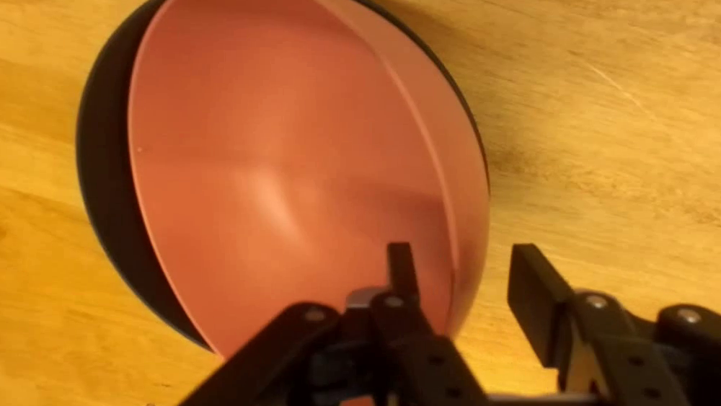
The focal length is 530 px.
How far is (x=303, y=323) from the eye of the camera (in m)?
0.114

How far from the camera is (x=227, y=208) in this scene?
26.9 cm

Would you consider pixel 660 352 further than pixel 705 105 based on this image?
No

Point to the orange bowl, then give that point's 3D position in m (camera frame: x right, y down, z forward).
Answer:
(292, 140), at (-0.033, -0.031, 0.262)

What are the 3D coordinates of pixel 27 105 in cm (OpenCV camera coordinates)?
(-18.4, -5.4, 29.6)

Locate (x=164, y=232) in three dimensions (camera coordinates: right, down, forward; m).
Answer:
(-0.095, 0.014, 0.258)

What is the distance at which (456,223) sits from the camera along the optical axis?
0.531 feet

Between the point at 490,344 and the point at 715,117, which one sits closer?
the point at 715,117

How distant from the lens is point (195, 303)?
25.5cm

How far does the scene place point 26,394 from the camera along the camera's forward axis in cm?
38.8

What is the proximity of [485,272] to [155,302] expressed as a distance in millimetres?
168

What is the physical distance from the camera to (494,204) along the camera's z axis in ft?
0.877

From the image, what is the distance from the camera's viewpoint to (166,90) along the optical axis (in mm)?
237

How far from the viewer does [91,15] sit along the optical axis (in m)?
0.270

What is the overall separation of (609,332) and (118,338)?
32.8 cm

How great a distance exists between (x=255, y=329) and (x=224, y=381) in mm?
167

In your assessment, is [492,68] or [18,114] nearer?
[492,68]
